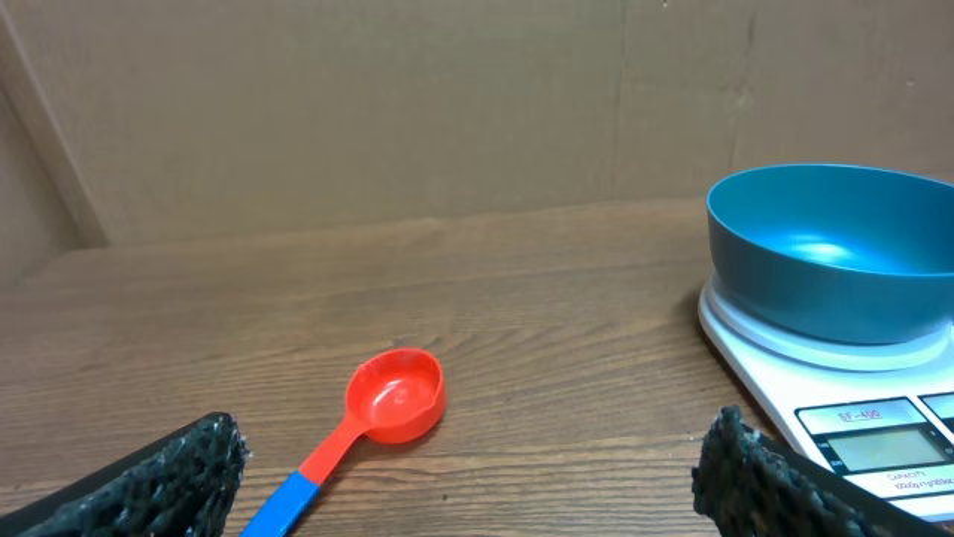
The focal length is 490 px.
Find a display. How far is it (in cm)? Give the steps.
Pixel: (889, 448)
Edges: (884, 429), (888, 466)
Apparent span = sqrt((888 - 884)^2 + (466 - 429)^2) = 37 px
Real span ≈ 2.0 cm
Distance = focal length * real span / apparent span = 490 * 2.0 / 37 = 26.5 cm
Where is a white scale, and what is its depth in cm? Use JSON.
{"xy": [856, 402], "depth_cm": 27.4}
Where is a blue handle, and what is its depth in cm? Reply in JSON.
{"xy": [289, 500], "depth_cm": 25.6}
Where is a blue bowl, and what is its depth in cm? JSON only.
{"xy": [832, 231], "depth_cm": 37.4}
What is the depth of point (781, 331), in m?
0.306
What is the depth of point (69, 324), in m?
0.457
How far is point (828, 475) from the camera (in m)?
0.070
